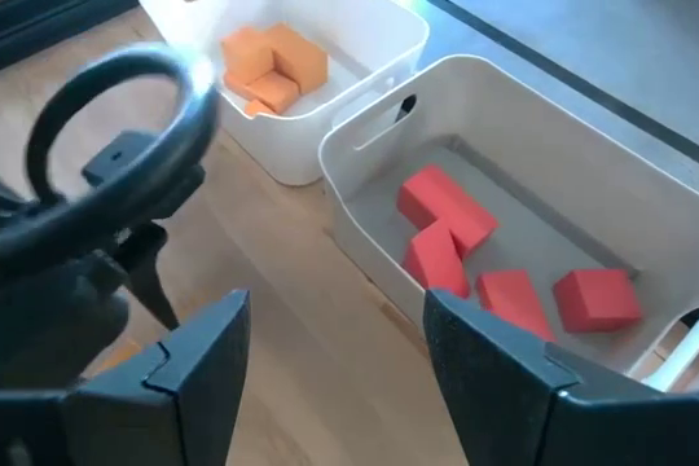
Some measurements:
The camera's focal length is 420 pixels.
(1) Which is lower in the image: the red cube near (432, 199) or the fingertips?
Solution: The fingertips
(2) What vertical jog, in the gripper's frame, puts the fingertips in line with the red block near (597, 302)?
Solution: Down by 6.5 cm
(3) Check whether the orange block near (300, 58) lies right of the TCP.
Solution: No
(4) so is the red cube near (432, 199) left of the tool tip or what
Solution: No
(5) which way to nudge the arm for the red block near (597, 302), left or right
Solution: Right
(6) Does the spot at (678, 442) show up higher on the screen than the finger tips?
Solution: No
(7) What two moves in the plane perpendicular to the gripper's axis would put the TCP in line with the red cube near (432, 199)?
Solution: Right by 7.6 cm, then down by 2.1 cm
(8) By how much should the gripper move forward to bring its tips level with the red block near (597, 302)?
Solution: 11.5 cm
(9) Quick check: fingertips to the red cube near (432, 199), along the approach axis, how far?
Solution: 17.3 cm
